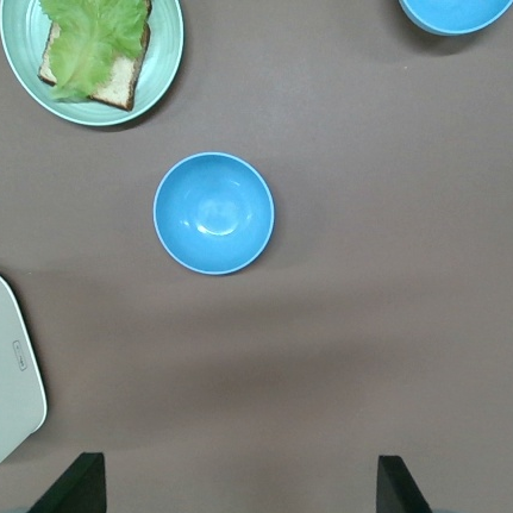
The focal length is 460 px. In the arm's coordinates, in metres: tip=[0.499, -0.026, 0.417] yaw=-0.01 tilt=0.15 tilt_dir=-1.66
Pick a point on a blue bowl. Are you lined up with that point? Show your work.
Blue bowl: pixel (212, 207)
Spot straight below the gripper: (268, 259)
Gap right in the image ≈ -0.066 m
Gap up in the image ≈ 0.066 m
Image right, in the arm's axes = (cos(yaw), sin(yaw)) = (cos(-0.01), sin(-0.01)) = (1.000, -0.010)
Image up, in the arm's axes = (-sin(yaw), cos(yaw)) = (0.010, 1.000)
Move = gap right × image right + gap up × image up = -0.066 × (1.000, -0.010) + 0.066 × (0.010, 1.000) = (-0.065, 0.067) m
Goal = tip + move = (0.499, -0.026) + (-0.065, 0.067) = (0.434, 0.041) m
Length of the move = √((-0.065)² + 0.067²) = 0.093 m
Lined up (within 0.02 m)? 0.093 ≥ 0.02, so no
